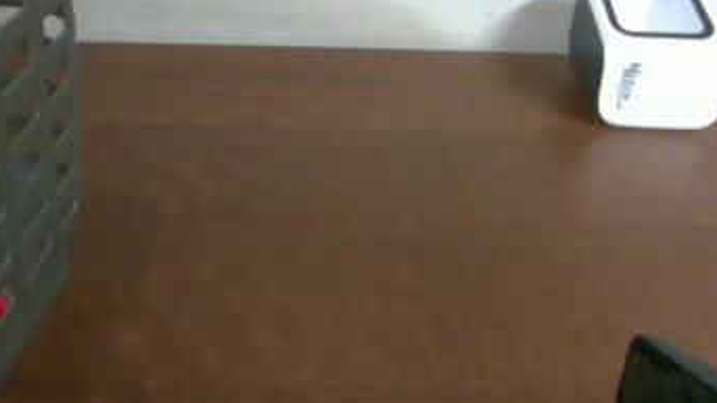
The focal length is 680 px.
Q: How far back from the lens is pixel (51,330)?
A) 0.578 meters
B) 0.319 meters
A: B
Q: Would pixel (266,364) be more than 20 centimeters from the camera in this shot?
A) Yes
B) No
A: A
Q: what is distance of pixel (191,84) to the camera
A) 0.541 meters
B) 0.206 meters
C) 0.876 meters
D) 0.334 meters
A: A
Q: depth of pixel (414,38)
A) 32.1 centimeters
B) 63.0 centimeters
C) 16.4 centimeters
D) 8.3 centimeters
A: B
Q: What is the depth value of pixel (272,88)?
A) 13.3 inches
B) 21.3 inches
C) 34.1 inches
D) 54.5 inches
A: B
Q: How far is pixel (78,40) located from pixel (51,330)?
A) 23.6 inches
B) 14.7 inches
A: B
